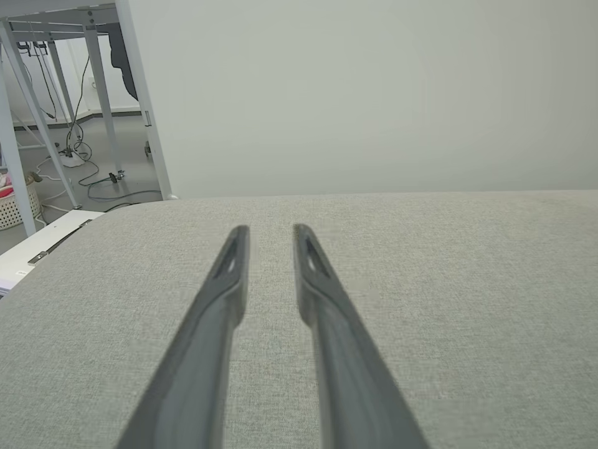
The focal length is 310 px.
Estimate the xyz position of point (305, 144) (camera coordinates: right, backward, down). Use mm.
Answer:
(14, -683, -180)

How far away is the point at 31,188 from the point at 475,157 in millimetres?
1578

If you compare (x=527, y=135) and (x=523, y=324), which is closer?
(x=523, y=324)

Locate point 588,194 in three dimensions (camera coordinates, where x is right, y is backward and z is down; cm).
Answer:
(44.0, -50.0, -4.6)

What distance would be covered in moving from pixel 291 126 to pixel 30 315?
0.558m

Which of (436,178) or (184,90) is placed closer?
(184,90)

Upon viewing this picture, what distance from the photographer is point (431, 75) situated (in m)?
0.603

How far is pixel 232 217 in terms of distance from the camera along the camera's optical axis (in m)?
0.423

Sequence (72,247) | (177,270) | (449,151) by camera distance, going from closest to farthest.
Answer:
(177,270) < (72,247) < (449,151)

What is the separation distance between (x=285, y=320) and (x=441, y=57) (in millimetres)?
577

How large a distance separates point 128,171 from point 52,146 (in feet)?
1.670

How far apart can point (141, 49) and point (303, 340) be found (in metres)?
0.653

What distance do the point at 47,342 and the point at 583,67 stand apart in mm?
919

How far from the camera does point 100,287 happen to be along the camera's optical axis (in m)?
0.307

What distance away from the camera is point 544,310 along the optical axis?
0.920ft

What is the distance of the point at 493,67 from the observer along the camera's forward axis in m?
0.593

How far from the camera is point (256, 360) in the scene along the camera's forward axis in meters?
0.239

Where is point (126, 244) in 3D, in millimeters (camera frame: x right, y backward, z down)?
(-228, -376, 26)

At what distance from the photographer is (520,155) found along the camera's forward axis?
68.4 cm

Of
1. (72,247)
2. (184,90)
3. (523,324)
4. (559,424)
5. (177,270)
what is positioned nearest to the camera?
(559,424)

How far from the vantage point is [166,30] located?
0.560 metres

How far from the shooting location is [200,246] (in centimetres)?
36.0

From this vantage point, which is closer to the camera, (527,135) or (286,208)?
(286,208)
